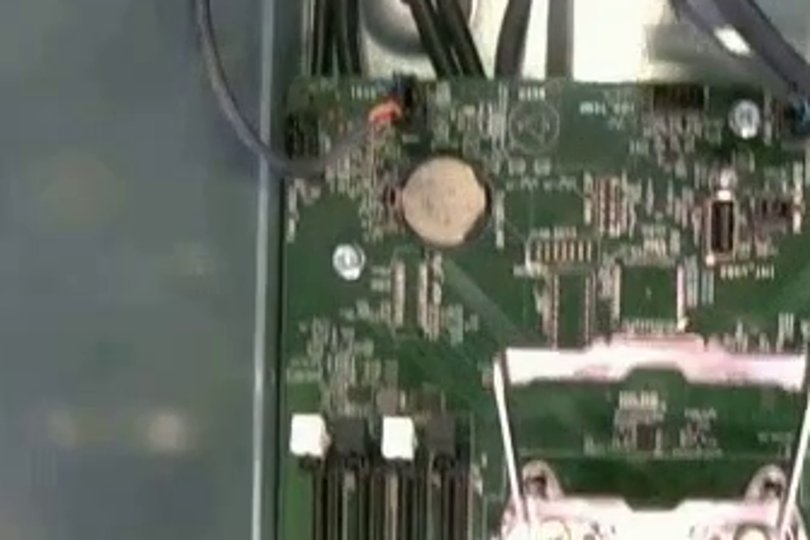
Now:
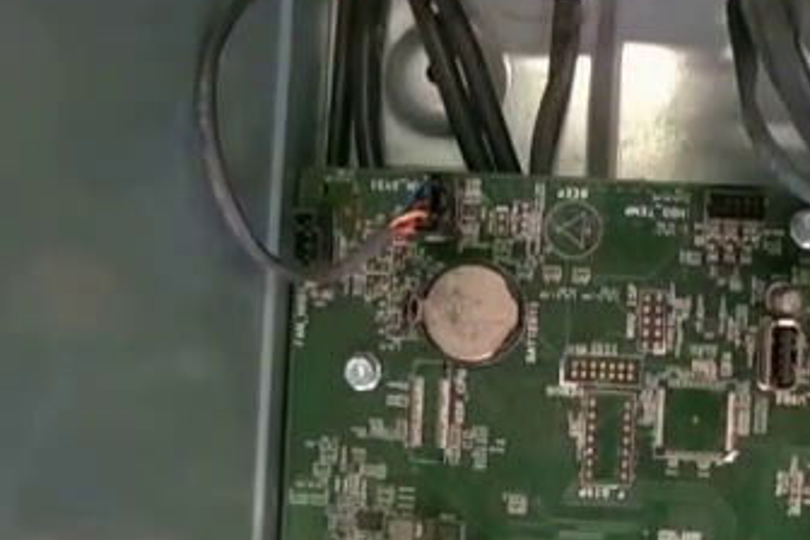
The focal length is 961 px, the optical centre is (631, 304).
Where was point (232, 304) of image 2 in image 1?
[230, 191]
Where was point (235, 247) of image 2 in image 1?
[231, 140]
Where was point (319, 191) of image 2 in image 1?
[305, 99]
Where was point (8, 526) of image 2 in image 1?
[46, 328]
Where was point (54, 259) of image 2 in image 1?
[77, 110]
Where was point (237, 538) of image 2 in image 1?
[240, 404]
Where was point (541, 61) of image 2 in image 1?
out of view
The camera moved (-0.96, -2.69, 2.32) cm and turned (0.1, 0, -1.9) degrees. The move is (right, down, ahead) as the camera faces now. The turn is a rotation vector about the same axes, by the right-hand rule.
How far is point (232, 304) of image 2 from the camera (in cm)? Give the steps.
Match in image 1: (230, 191)
Lens distortion: small
With the camera's turn undone = (230, 191) rotated by (-0.1, 0, 1.9) degrees = (234, 179)
Disparity in y = 179 − 304 = -125 px
Pixels from centre = 179 − 304 = -125 px
Depth = (focal length × move down − pixels from centre × move ahead) ÷ disparity = (961 × (-2.69) − (-125) × 2.32) ÷ (-125) = (-2585.09 − (-290)) ÷ (-125) = -2295.09 ÷ (-125) = 18.4 cm
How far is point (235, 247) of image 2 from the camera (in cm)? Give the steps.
Match in image 1: (231, 140)
Lens distortion: small
With the camera's turn undone = (231, 140) rotated by (-0.1, 0, 1.9) degrees = (237, 129)
Disparity in y = 129 − 247 = -118 px
Pixels from centre = 129 − 304 = -175 px
Depth = (focal length × move down − pixels from centre × move ahead) ÷ disparity = (961 × (-2.69) − (-175) × 2.32) ÷ (-118) = (-2585.09 − (-406)) ÷ (-118) = -2179.09 ÷ (-118) = 18.5 cm
